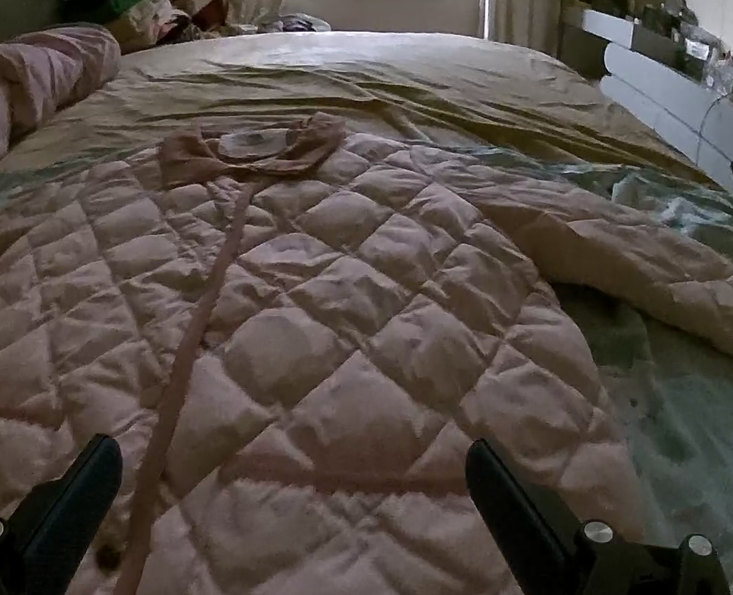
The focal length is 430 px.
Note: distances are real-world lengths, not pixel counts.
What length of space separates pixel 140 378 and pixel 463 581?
0.207 m

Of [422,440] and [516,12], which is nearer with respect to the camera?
[422,440]

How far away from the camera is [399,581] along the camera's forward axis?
0.149 meters

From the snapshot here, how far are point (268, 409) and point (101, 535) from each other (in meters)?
0.112

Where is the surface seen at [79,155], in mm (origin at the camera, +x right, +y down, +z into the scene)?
(-472, -253, 570)

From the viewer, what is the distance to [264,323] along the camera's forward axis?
264mm

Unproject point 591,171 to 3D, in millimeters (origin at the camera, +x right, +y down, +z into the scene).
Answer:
(305, -168, 492)

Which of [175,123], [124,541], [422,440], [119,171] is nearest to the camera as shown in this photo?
[124,541]

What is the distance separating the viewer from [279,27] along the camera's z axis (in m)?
2.010

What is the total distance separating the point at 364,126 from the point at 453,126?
0.136 metres

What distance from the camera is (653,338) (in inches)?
11.48

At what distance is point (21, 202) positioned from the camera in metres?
0.401

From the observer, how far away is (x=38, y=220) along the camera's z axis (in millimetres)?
366

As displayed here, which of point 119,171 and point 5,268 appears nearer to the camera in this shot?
point 5,268

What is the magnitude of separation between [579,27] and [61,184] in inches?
104.60

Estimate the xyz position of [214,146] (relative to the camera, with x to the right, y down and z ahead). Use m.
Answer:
(-0.186, -0.194, 0.489)

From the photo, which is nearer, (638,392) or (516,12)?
(638,392)

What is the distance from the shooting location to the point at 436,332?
0.856 feet

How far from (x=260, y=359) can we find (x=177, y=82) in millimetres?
953

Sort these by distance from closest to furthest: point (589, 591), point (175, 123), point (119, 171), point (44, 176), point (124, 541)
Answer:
point (589, 591), point (124, 541), point (119, 171), point (44, 176), point (175, 123)

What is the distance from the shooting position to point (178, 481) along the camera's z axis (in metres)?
0.181

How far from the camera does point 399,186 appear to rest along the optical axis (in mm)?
395

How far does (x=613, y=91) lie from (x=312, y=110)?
1.851 meters
